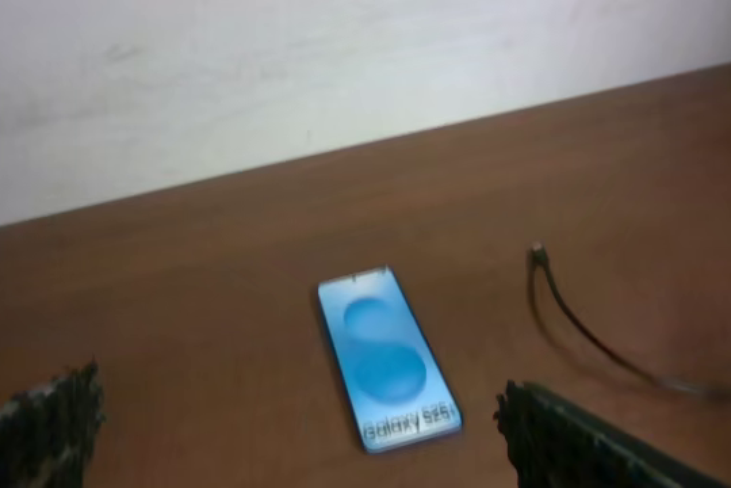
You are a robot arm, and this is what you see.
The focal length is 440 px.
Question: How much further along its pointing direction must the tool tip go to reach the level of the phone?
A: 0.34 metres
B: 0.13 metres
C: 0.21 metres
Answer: C: 0.21 metres

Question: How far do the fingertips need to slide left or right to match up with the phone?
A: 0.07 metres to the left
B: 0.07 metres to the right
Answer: B: 0.07 metres to the right

